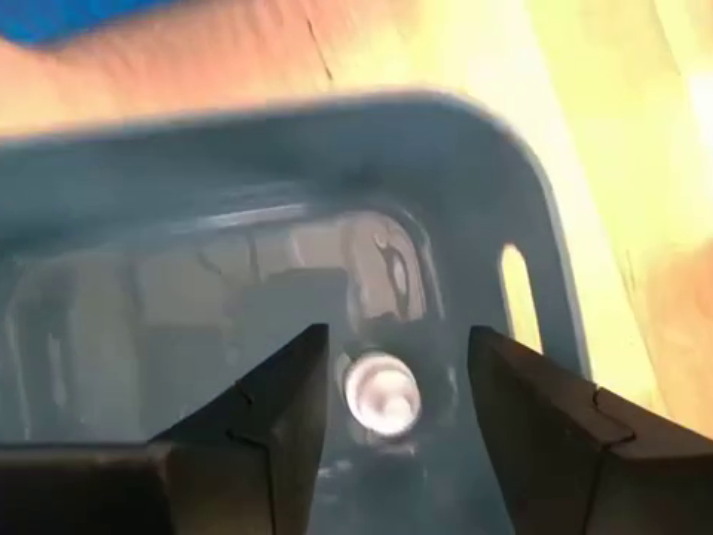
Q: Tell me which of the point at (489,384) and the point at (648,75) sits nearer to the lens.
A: point at (489,384)
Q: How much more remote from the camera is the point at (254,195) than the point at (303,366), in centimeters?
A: 6.0
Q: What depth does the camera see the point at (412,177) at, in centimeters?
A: 13.7
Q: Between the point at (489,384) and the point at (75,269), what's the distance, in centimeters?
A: 12.2
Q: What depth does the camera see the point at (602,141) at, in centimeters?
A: 16.7
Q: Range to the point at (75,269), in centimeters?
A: 14.3
